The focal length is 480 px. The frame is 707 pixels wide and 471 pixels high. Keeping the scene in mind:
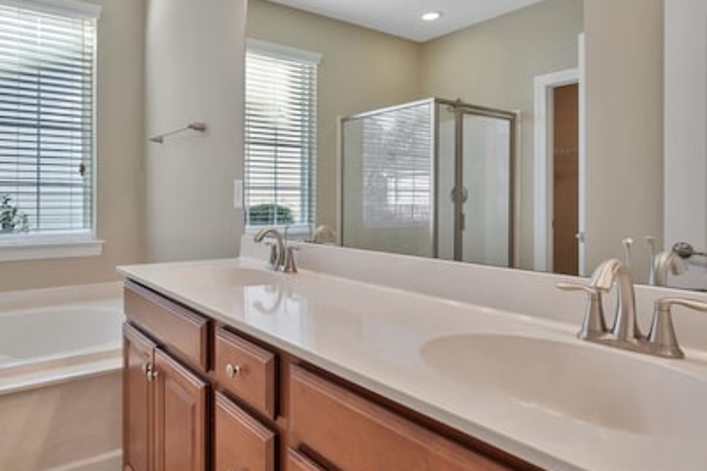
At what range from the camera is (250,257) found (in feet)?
6.40

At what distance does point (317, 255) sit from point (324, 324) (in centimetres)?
72

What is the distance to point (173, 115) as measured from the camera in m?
2.50

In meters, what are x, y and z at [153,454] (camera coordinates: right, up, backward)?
(-0.62, -0.68, -1.40)

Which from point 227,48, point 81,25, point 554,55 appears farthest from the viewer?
point 81,25

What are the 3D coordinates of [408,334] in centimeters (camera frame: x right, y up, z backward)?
(10, -19, -94)

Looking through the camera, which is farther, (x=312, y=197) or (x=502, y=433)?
(x=312, y=197)

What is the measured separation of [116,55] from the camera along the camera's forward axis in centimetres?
275

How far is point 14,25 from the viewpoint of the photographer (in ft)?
7.72

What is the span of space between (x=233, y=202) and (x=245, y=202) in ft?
0.35

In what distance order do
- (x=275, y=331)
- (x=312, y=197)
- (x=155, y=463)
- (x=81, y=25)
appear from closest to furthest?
(x=275, y=331) < (x=155, y=463) < (x=312, y=197) < (x=81, y=25)

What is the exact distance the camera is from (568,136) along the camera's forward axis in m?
1.10

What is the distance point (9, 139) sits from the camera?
2369mm

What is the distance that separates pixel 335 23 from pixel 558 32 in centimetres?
75

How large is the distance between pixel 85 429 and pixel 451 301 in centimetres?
152

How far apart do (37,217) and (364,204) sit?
2090mm

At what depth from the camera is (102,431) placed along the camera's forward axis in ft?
5.87

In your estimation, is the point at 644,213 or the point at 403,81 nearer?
the point at 644,213

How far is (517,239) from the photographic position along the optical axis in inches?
47.0

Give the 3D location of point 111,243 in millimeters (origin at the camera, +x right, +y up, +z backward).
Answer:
(-1532, -50, -2782)

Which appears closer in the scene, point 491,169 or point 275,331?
point 275,331

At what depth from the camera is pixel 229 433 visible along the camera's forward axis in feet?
3.39

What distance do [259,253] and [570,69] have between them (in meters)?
1.25
